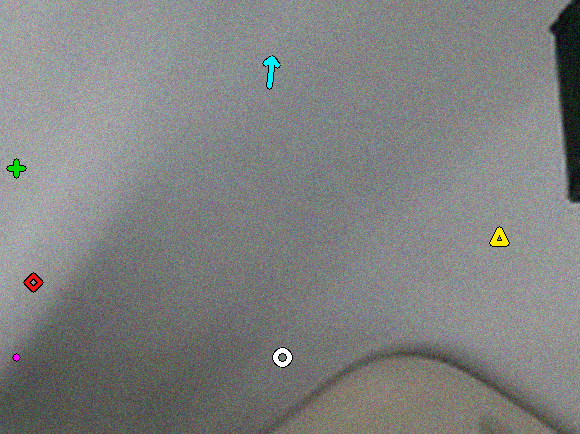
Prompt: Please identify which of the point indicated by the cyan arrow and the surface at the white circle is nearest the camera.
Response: The point indicated by the cyan arrow

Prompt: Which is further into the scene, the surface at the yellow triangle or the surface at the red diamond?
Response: The surface at the red diamond

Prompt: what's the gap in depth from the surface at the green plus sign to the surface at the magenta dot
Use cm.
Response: 4.9 cm

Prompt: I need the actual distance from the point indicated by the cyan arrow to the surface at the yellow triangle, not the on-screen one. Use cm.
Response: 8.9 cm

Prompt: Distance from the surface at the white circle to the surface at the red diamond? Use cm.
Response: 9.2 cm

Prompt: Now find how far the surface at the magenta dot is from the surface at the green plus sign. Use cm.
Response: 8.6 cm

